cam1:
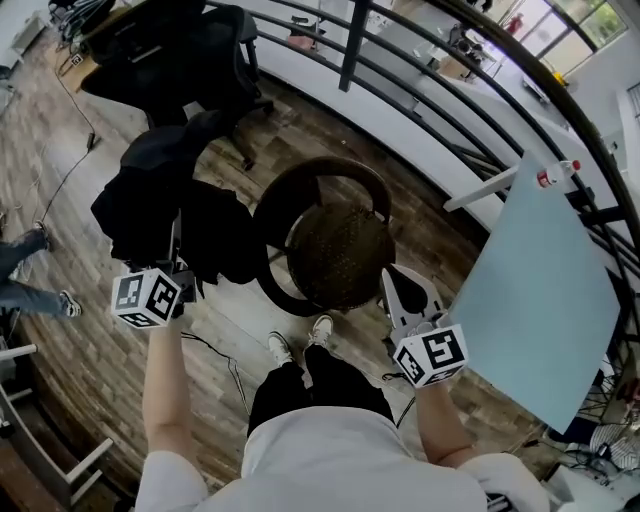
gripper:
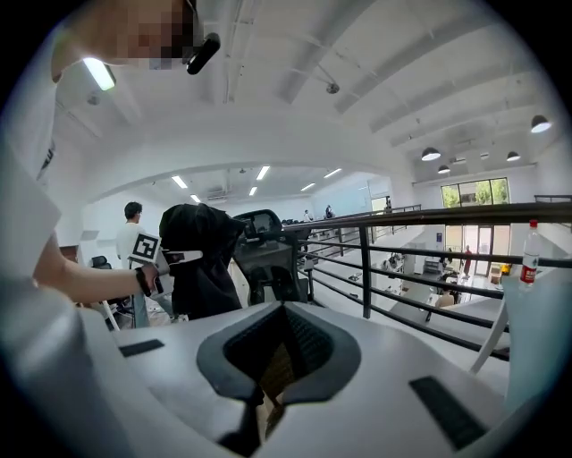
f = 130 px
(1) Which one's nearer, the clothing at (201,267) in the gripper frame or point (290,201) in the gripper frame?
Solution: The clothing at (201,267) in the gripper frame.
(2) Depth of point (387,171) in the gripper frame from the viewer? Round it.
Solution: Roughly 11 ft.
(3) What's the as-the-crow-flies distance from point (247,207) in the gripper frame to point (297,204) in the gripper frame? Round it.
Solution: Roughly 8 ft.
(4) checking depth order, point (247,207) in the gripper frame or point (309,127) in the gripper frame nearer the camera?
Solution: Point (309,127) in the gripper frame.
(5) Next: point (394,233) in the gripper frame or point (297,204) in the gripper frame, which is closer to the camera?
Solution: Point (394,233) in the gripper frame.
